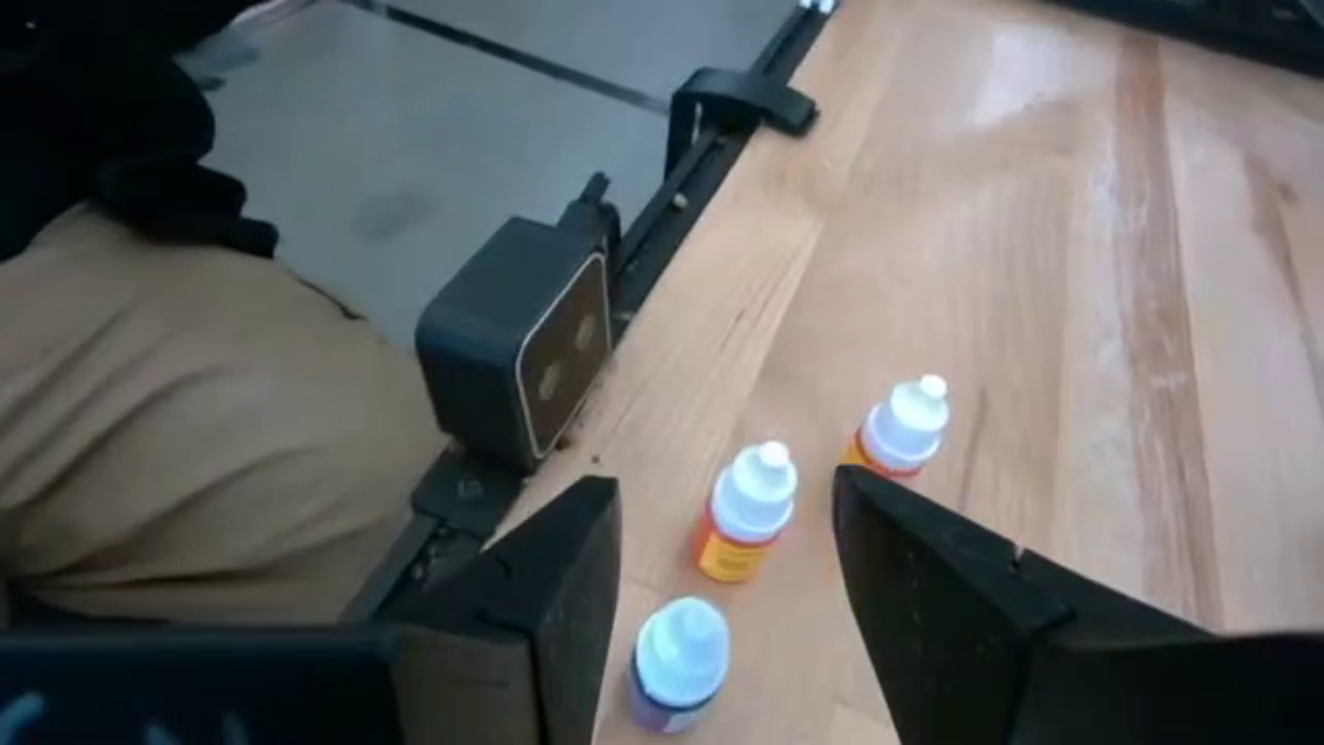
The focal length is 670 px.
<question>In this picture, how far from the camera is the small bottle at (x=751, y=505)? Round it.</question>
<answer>14cm.</answer>
